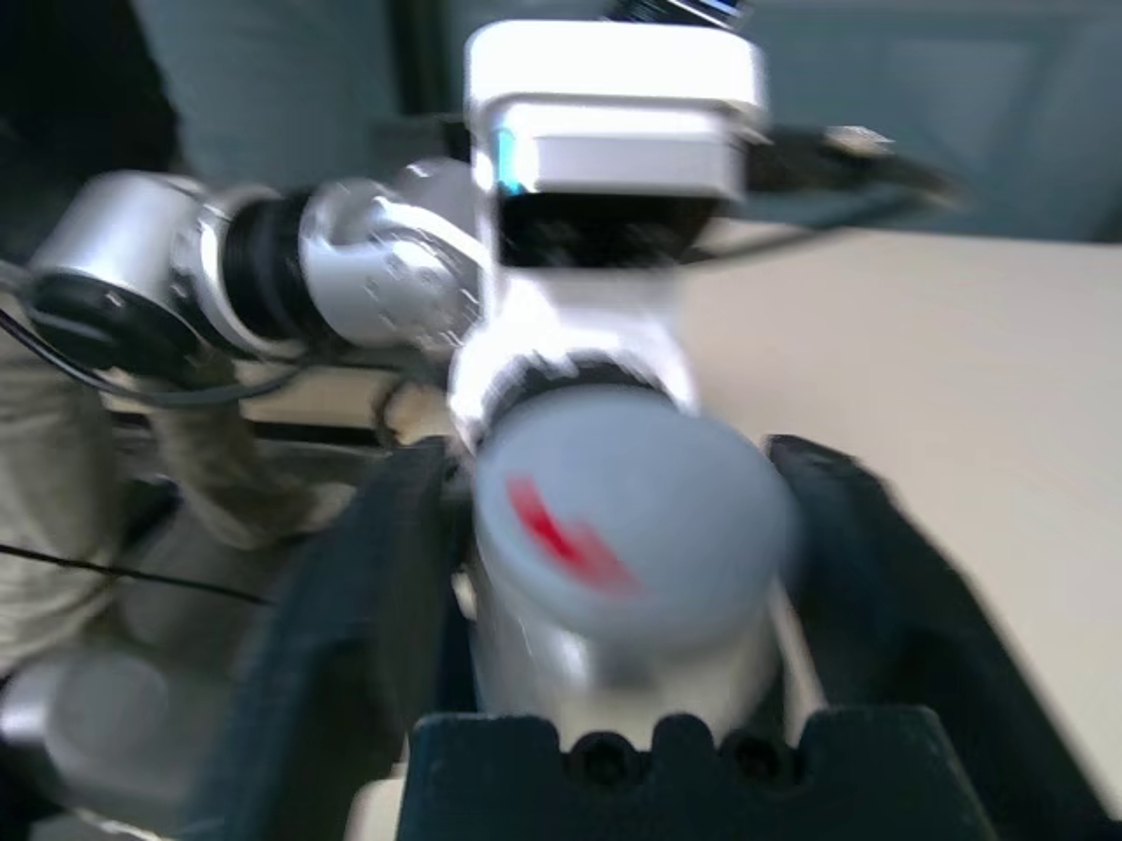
Estimate, in the real 3D scene, the distance from the red arrow sticker @ 574,547 to the grey cap @ 633,521. Measure in centimetres. -> About 1.0 centimeters
need width of the grey cap
Measure in centimetres. -> About 4.9 centimeters
